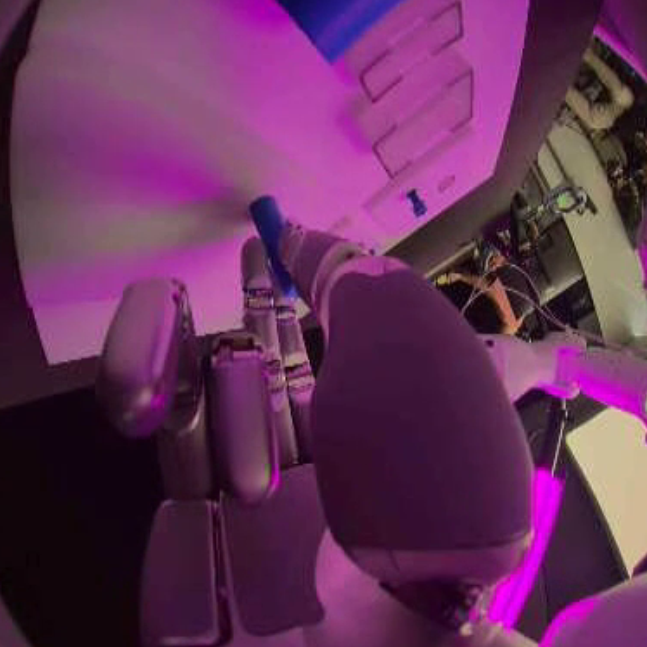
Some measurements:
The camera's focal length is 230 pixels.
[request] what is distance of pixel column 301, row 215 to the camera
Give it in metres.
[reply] It's roughly 0.171 metres from the lens.
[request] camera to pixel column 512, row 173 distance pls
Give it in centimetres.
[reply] Depth: 28.2 centimetres.
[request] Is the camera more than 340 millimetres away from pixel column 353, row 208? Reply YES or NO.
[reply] NO
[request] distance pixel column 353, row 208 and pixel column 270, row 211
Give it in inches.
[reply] It's about 3.8 inches.
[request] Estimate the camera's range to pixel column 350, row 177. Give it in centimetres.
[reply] Approximately 15.6 centimetres.
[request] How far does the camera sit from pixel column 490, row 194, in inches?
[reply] About 12.8 inches.
